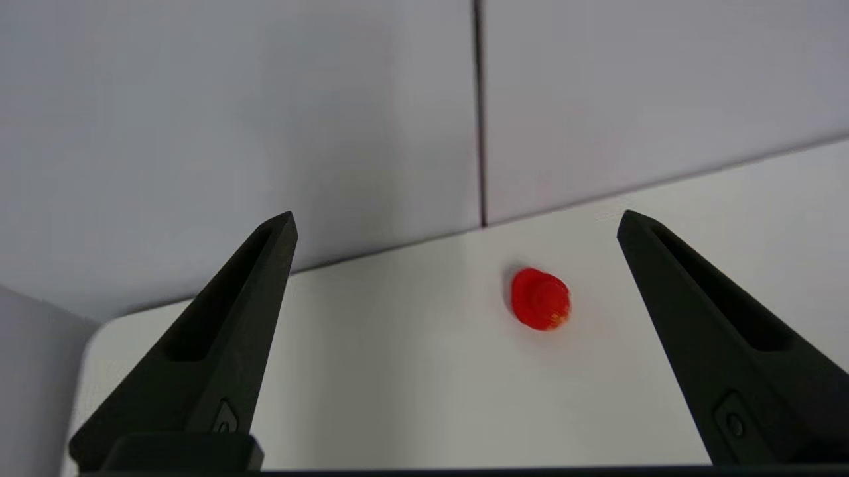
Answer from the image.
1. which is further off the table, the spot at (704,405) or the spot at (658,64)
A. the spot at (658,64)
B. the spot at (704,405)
B. the spot at (704,405)
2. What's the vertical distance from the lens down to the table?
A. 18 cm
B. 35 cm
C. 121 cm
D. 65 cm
B. 35 cm
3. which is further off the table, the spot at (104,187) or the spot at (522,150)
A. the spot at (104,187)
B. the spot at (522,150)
A. the spot at (104,187)
